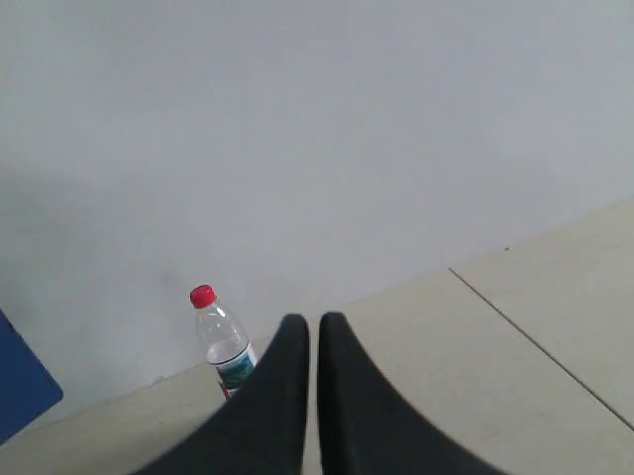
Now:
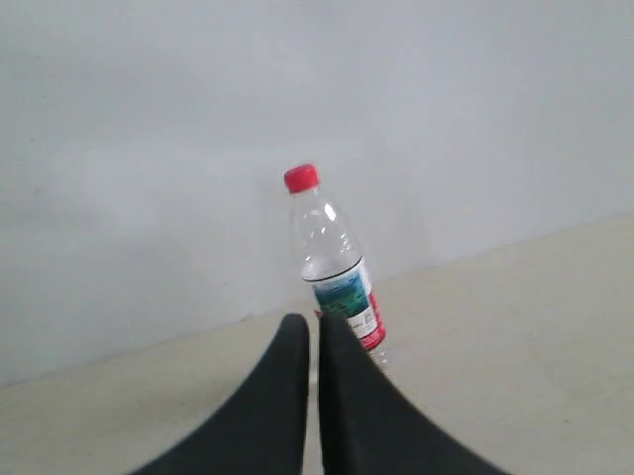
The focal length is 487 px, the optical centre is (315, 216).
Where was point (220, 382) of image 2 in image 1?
[145, 440]
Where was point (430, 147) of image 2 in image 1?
[292, 242]
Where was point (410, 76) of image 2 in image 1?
[274, 196]
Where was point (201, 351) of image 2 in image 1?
[123, 415]
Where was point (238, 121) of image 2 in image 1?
[144, 233]
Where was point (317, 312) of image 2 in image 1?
[220, 383]
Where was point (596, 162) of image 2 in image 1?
[401, 244]
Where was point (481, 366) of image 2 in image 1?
hidden
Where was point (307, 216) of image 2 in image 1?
[206, 316]
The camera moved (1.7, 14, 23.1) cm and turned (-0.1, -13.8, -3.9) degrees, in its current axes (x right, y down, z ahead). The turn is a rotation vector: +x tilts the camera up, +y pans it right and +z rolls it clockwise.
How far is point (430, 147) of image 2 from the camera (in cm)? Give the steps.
Same point in image 1: (292, 242)
Lens distortion: small
Corrected for the turn = (292, 242) rotated by (0.1, 13.8, 3.9) degrees = (409, 244)
Shift in y = 244 - 147 = 97 px
Pixels from centre = 244 - 216 = 28 px
Depth = (focal length * move down - pixels from centre * move ahead) / shift = (487 * 14 - 28 * 23.1) / 97 = (6818 - 646.8) / 97 = 6171.2 / 97 = 63.6 cm
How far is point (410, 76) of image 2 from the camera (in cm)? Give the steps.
Same point in image 1: (274, 196)
Lens distortion: small
Corrected for the turn = (274, 196) rotated by (0.1, 13.8, 3.9) degrees = (393, 196)
Shift in y = 196 - 76 = 120 px
Pixels from centre = 196 - 216 = -20 px
Depth = (focal length * move down - pixels from centre * move ahead) / shift = (487 * 14 - (-20) * 23.1) / 120 = (6818 - (-462)) / 120 = 7280 / 120 = 60.7 cm
